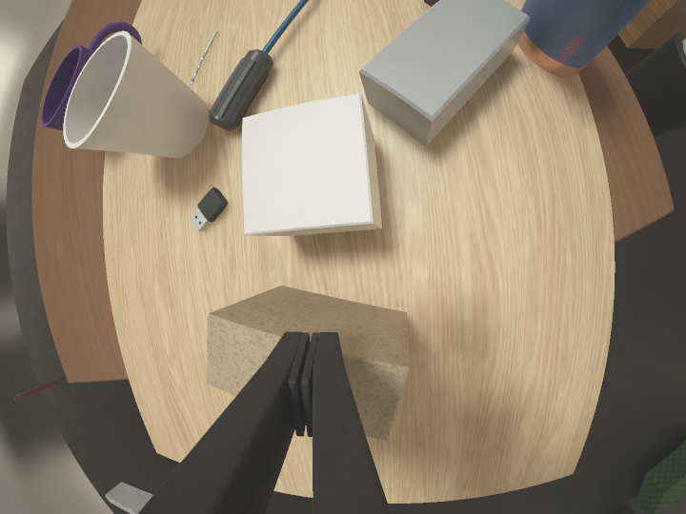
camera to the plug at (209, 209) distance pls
approximately 17.0 cm
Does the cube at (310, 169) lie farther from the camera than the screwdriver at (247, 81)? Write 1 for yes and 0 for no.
0
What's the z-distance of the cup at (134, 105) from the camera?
approximately 10.6 cm
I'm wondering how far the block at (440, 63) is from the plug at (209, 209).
approximately 15.9 cm
